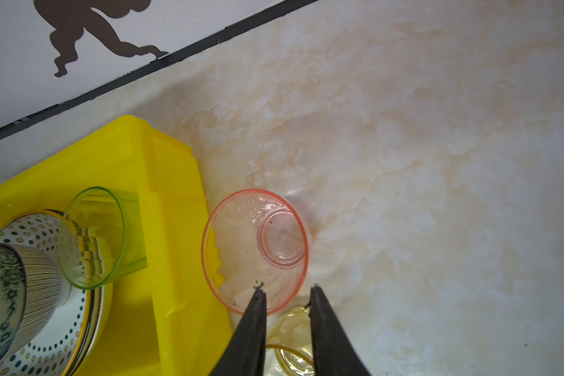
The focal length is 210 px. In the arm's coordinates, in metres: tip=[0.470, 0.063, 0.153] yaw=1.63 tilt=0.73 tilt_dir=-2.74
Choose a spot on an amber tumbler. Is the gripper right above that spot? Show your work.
Amber tumbler: pixel (291, 328)
Where the gripper would land: (305, 275)
Gap right in the picture ≈ -0.033 m
Gap up in the picture ≈ -0.068 m
Picture right, in the arm's axes = (cos(yaw), sin(yaw)) = (cos(1.63), sin(1.63)) = (-0.059, 0.998)
Picture up, in the arm's axes = (-sin(yaw), cos(yaw)) = (-0.998, -0.059)
Move = gap right × picture right + gap up × picture up = -0.033 × (-0.059, 0.998) + (-0.068) × (-0.998, -0.059) = (0.070, -0.029) m
Target = tip + move = (0.470, 0.063) + (0.070, -0.029) = (0.540, 0.034) m
Distance to move = √(0.070² + (-0.029)²) = 0.076 m
Lined up (within 0.02 m)? 0.076 ≥ 0.02, so no
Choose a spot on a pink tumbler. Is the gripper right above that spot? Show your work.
Pink tumbler: pixel (255, 248)
Where the gripper would land: (305, 275)
Gap right in the picture ≈ -0.076 m
Gap up in the picture ≈ 0.006 m
Picture right, in the arm's axes = (cos(yaw), sin(yaw)) = (cos(1.63), sin(1.63)) = (-0.059, 0.998)
Picture up, in the arm's axes = (-sin(yaw), cos(yaw)) = (-0.998, -0.059)
Move = gap right × picture right + gap up × picture up = -0.076 × (-0.059, 0.998) + 0.006 × (-0.998, -0.059) = (-0.002, -0.076) m
Target = tip + move = (0.470, 0.063) + (-0.002, -0.076) = (0.468, -0.013) m
Distance to move = √((-0.002)² + (-0.076)²) = 0.076 m
Lined up (within 0.02 m)? 0.076 ≥ 0.02, so no
